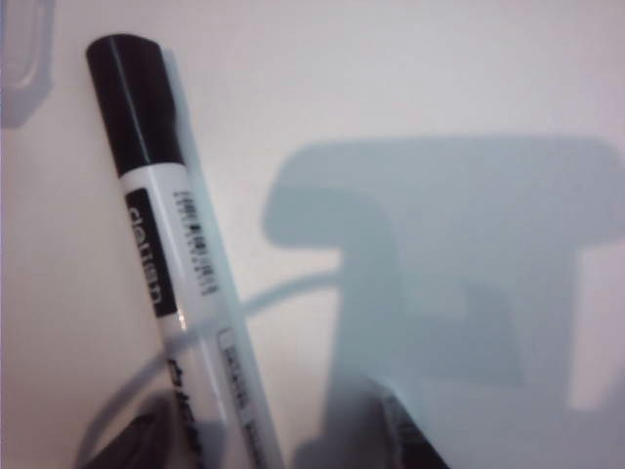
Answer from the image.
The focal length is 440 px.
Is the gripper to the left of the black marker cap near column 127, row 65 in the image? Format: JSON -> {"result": false}
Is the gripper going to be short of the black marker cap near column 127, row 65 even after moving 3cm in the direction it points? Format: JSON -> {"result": true}
